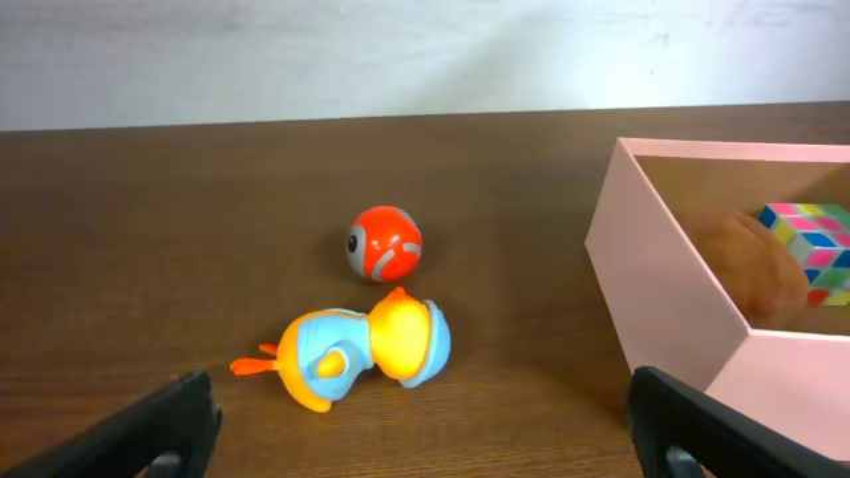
### In the picture, is the orange-and-blue duck toy further left or further right than the colourful cube seen at x=810, y=226? Return JSON.
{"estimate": "left"}

### Straight-line from the fingertips, is the red ball further than 10 cm away? Return JSON.
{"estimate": true}

### With respect to the picture, does the red ball head down or up to reach the orange-and-blue duck toy? Return JSON.
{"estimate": "down"}

### To put the colourful cube seen at x=810, y=226 at the orange-and-blue duck toy, which way in the frame must it move? Answer with up or down. Return JSON.
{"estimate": "down"}

